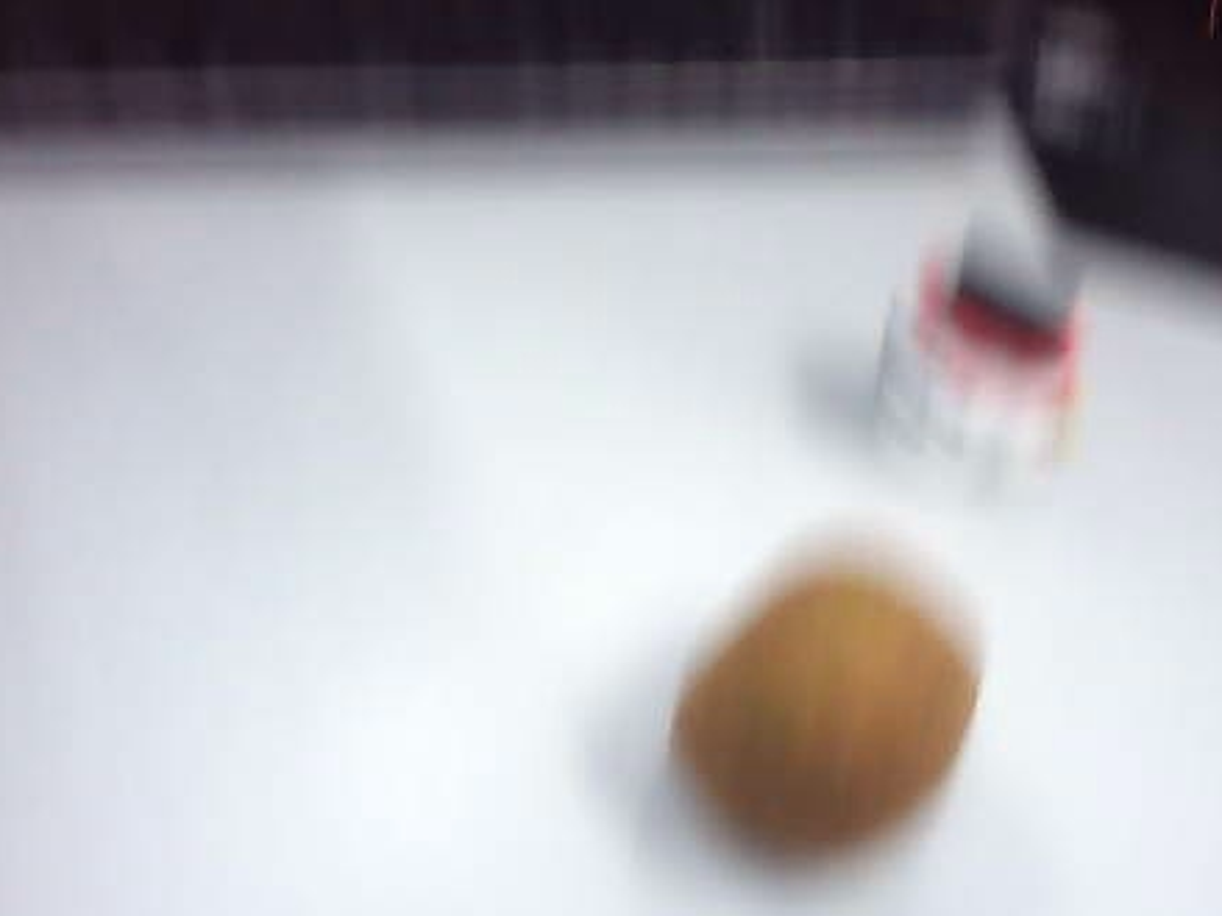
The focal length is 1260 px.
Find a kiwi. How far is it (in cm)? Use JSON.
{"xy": [822, 725], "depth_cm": 22.4}
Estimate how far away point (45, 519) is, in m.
0.250
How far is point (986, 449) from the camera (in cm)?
36.3
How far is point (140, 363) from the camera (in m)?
0.287
